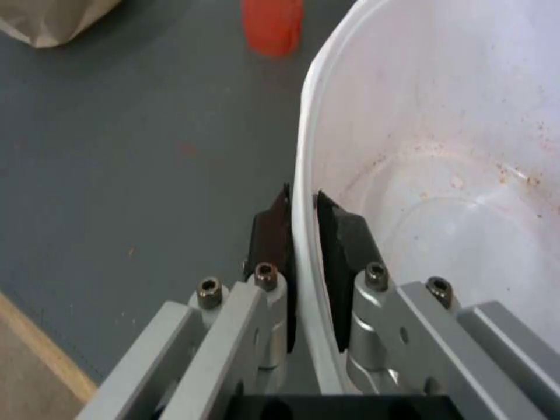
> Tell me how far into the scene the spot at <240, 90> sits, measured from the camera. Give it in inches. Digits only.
10.0
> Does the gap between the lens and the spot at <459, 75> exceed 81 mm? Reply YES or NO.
YES
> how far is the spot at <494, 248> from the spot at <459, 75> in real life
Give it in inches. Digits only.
3.4
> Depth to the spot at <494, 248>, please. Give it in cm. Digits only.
18.1
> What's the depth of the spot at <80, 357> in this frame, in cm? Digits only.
15.7
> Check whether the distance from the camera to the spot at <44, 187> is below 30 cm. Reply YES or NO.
YES
